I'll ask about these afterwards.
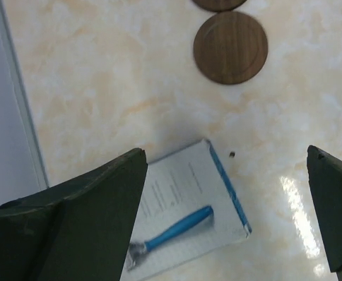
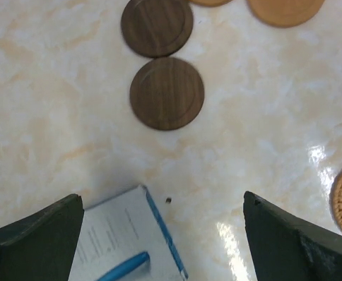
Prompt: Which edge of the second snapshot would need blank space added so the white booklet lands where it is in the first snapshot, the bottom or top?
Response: Bottom.

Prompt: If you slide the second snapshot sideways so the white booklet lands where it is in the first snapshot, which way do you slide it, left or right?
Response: Right.

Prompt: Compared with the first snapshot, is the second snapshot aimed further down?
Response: No.

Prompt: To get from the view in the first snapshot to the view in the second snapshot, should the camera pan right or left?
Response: Right.

